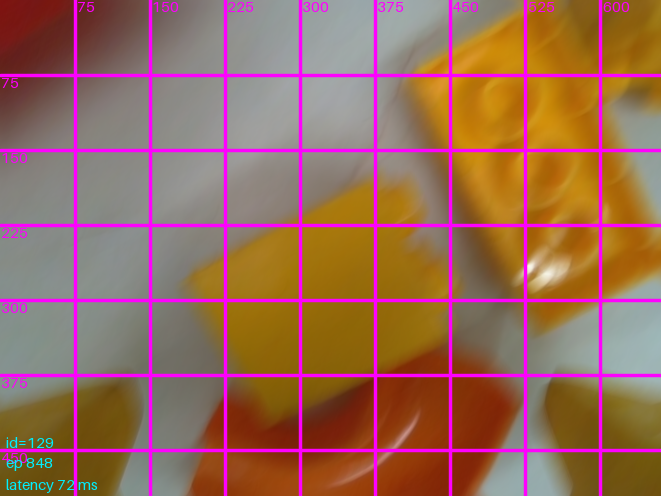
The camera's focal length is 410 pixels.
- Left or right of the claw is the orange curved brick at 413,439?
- right
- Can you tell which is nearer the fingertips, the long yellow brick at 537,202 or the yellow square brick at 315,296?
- the yellow square brick
